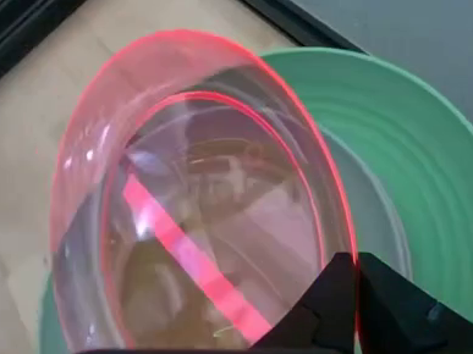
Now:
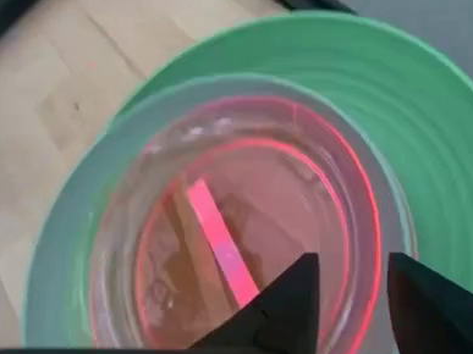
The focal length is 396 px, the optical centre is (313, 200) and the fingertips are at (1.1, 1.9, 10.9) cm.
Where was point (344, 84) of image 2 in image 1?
[345, 114]
